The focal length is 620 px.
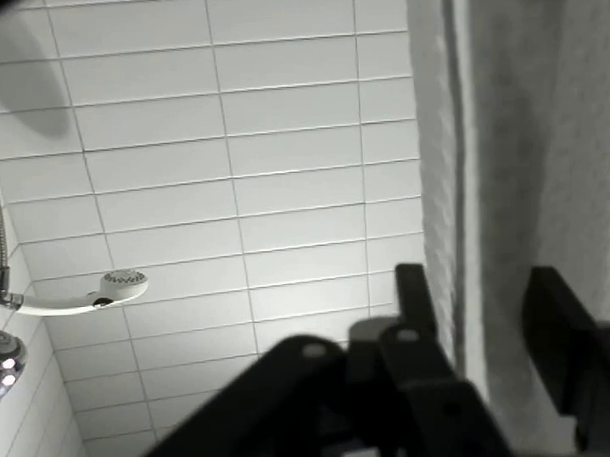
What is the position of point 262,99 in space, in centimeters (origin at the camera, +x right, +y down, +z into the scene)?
(-6.9, -21.7, 106.6)

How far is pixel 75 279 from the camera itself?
117.4cm

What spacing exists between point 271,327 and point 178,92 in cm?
48.5

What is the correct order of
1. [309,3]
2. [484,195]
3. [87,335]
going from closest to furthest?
[484,195] < [309,3] < [87,335]

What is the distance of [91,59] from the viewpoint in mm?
1024

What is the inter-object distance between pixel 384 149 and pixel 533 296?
0.971 metres

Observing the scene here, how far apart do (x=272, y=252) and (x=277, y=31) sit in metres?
0.396

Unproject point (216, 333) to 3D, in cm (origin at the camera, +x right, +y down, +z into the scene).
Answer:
(-17.1, 20.7, 124.3)

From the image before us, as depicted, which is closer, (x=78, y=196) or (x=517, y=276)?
(x=517, y=276)

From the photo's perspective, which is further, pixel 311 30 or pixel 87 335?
pixel 87 335

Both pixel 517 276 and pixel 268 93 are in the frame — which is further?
pixel 268 93

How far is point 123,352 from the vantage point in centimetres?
124.5

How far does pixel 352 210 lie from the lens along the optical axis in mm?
1158

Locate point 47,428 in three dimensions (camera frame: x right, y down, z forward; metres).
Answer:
(-0.466, 0.366, 1.180)

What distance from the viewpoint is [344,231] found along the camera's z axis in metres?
1.172

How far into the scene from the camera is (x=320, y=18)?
1.018m

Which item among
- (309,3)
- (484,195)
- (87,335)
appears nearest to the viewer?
(484,195)

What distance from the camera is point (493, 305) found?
0.161m

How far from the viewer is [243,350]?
4.147 feet

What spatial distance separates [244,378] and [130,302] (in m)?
1.141

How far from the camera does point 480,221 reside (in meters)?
0.155

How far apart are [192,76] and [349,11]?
27.7cm

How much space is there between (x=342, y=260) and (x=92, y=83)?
1.736 ft
